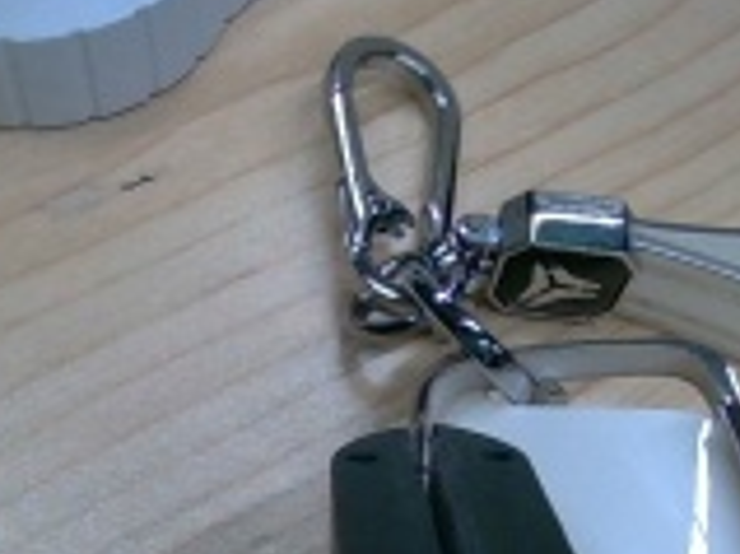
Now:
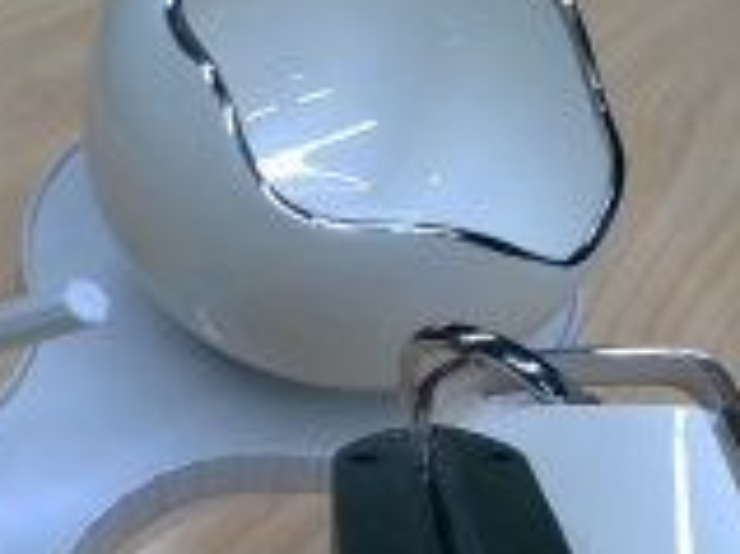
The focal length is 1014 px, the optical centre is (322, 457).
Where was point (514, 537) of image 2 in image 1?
on the gripper
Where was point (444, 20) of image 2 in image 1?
out of view
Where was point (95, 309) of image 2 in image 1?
out of view
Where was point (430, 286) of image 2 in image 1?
out of view
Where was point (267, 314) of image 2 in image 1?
out of view
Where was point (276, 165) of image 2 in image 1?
out of view
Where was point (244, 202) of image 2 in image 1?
out of view
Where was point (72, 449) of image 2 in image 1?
out of view
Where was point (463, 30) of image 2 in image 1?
out of view
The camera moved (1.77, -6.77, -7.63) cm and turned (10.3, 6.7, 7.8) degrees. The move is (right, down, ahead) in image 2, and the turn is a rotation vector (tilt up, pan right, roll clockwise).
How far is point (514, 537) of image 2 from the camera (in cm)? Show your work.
Match in image 1: it moves with the camera, so can't triangulate
Depth ≈ 8.8 cm
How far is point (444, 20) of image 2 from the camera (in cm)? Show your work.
Match in image 1: out of view, so can't triangulate
Depth ≈ 27.9 cm
